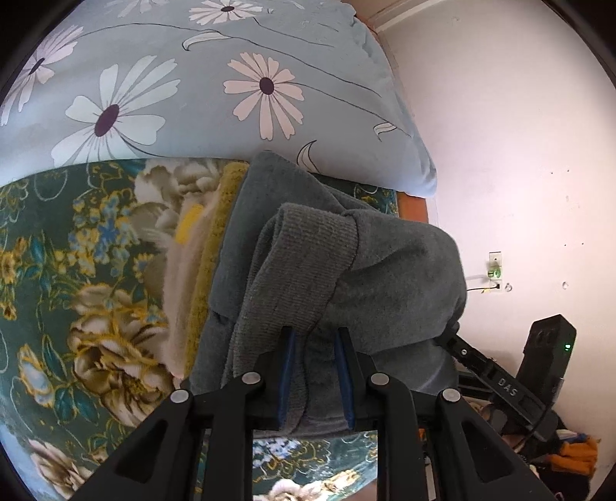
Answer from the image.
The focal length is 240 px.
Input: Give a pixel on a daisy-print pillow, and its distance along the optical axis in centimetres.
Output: (193, 84), 20 cm
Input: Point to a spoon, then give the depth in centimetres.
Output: not in frame
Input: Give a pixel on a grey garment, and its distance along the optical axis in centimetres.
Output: (346, 270), 12 cm
